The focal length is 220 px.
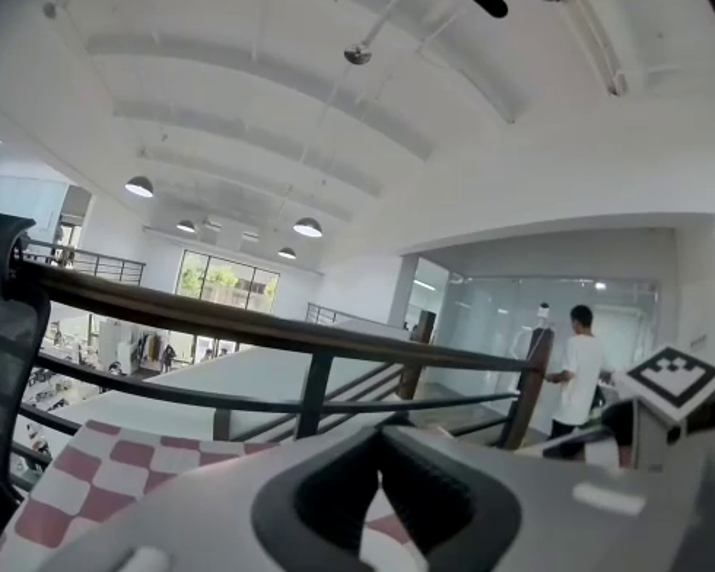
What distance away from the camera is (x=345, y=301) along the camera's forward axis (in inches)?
191.98

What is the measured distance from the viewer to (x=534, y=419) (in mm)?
2442

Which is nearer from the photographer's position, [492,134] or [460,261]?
[492,134]

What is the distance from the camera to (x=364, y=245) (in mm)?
4470

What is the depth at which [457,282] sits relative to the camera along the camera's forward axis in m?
4.451

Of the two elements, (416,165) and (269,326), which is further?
(416,165)

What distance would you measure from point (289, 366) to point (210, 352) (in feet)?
13.444

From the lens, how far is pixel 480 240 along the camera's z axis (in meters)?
2.232

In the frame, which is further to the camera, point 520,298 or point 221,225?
point 221,225

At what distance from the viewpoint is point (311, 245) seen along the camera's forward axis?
5.821 m

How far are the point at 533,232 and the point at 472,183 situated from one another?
94.4cm

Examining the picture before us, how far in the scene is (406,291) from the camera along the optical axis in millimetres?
3678

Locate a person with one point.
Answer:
(580, 369)

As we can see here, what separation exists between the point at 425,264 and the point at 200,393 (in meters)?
4.169

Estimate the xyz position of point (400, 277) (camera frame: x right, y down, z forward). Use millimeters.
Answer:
(714, -141, 3630)

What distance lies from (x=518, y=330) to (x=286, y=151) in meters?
5.037

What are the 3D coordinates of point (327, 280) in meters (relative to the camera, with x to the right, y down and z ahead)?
(-0.796, -0.142, 5.878)

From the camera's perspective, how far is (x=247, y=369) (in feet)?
5.435
